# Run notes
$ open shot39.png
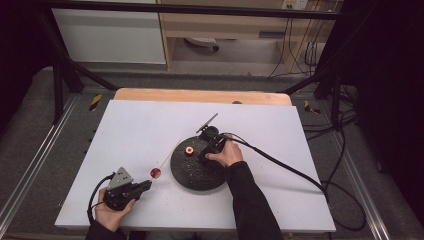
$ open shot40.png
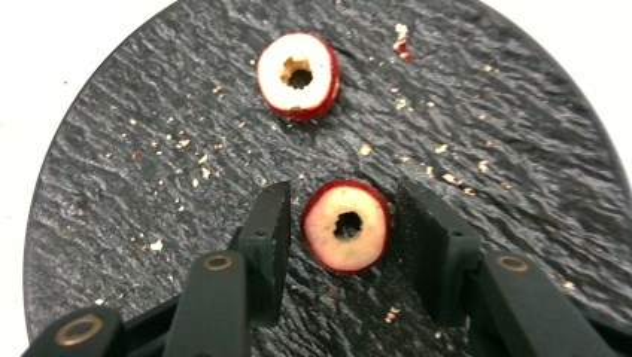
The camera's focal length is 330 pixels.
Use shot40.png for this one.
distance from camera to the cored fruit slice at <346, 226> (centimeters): 10.7
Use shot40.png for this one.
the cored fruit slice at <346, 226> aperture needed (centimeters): 2.8
